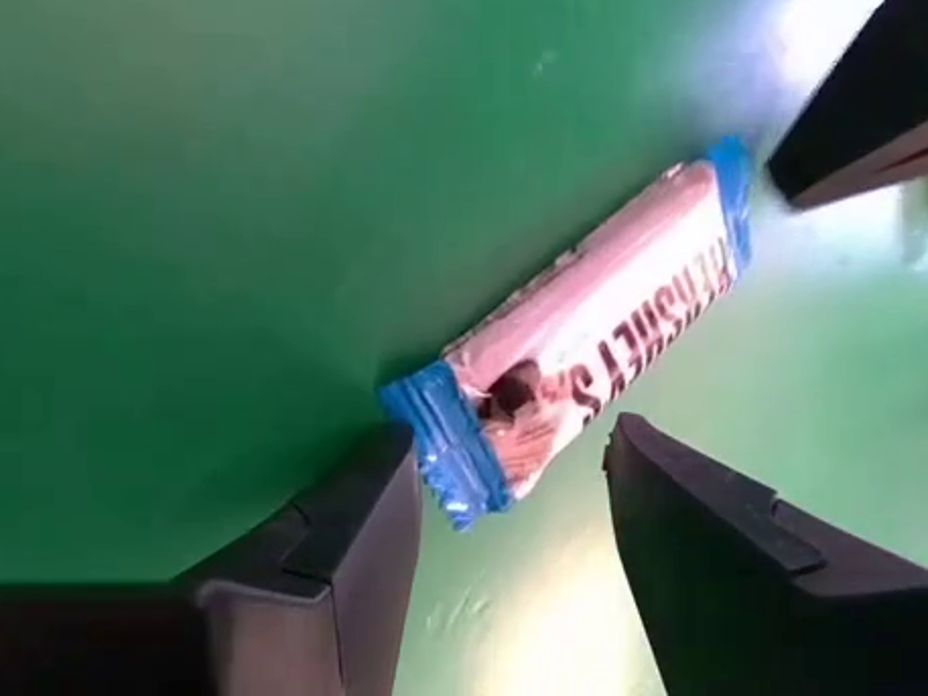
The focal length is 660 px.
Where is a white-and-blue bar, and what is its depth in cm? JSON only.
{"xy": [587, 343], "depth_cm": 11.0}
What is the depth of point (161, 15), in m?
0.075
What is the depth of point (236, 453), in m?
0.089
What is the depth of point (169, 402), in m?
0.083
